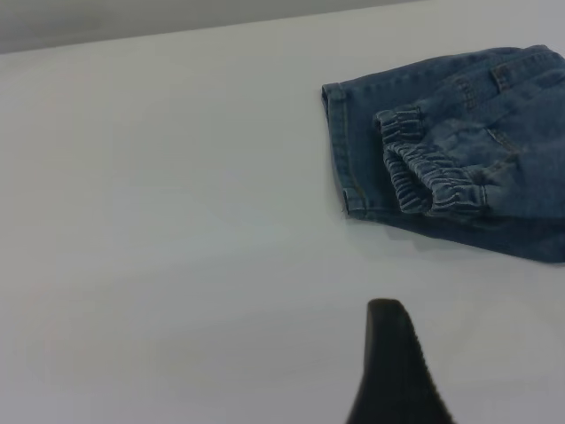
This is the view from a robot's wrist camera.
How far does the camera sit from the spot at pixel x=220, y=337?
Roughly 0.455 m.

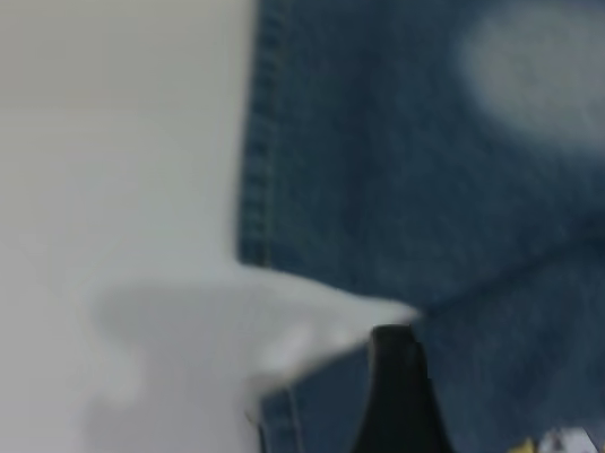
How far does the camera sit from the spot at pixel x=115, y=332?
Roughly 0.364 m.

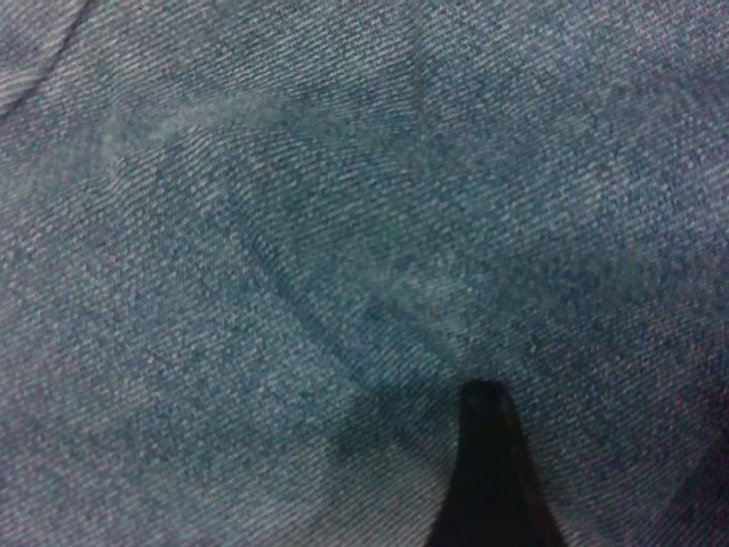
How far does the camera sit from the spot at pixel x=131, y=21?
Roughly 0.130 m.

